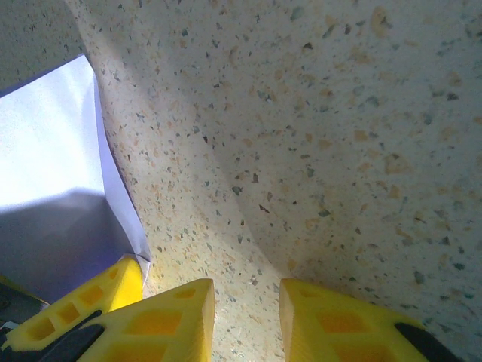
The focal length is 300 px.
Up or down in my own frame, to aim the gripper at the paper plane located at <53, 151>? You'd move up.
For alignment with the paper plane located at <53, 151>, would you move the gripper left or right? That's left.
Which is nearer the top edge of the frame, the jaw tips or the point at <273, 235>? The point at <273, 235> is closer to the top edge than the jaw tips.
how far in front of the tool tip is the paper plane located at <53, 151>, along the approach That'd be 7.2 cm.
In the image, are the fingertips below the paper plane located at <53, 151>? Yes.
